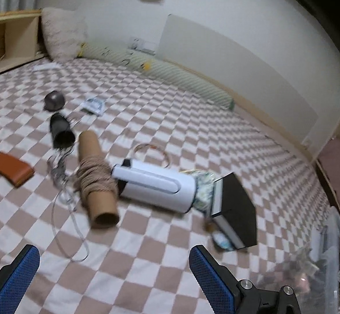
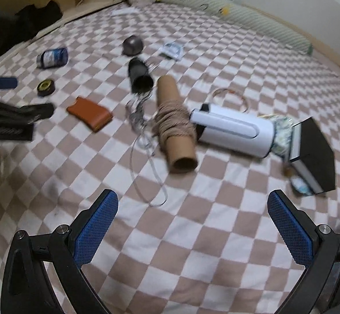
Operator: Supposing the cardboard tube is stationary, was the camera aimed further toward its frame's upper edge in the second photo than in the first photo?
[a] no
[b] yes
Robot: [a] no
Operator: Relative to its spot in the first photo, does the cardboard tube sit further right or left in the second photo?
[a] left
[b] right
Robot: [b] right
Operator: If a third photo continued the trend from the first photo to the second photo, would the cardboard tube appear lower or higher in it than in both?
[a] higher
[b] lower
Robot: [a] higher
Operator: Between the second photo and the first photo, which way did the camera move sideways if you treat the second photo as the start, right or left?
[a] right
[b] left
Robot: [a] right
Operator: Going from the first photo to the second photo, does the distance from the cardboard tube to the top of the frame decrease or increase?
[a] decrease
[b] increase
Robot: [a] decrease
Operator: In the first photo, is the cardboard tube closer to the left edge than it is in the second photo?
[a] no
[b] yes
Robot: [b] yes
